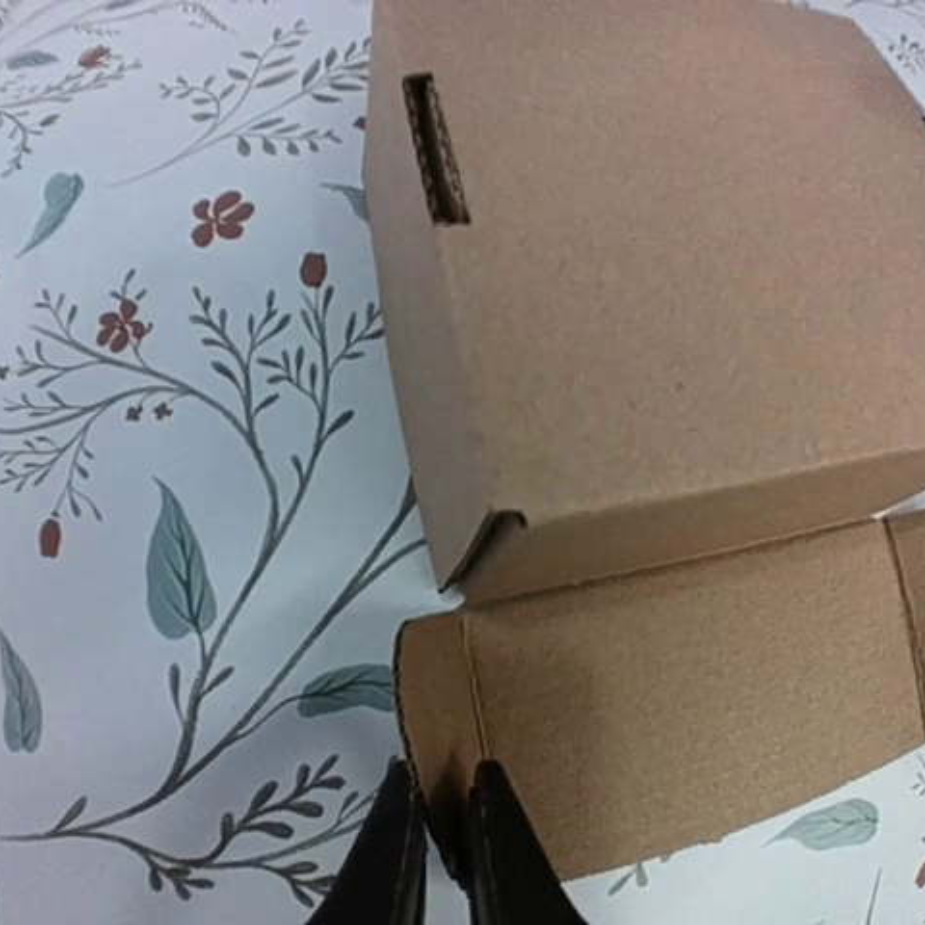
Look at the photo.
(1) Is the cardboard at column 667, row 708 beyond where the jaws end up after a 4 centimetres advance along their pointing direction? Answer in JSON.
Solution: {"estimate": false}
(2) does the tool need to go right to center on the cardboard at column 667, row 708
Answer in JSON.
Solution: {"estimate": true}
